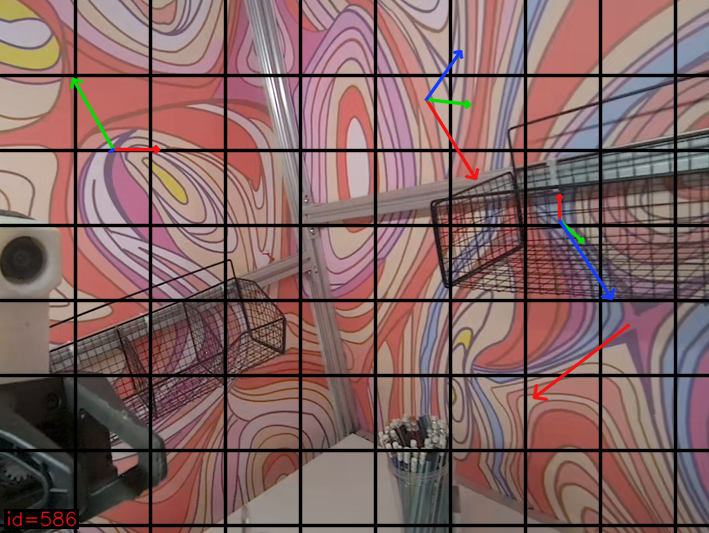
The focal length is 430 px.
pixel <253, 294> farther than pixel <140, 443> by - 0.656 metres
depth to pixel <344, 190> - 0.840 metres
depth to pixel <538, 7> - 0.573 metres
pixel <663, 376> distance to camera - 0.576 metres
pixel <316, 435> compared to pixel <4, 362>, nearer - pixel <4, 362>
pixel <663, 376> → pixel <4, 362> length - 0.649 metres
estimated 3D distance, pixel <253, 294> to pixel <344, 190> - 0.249 metres
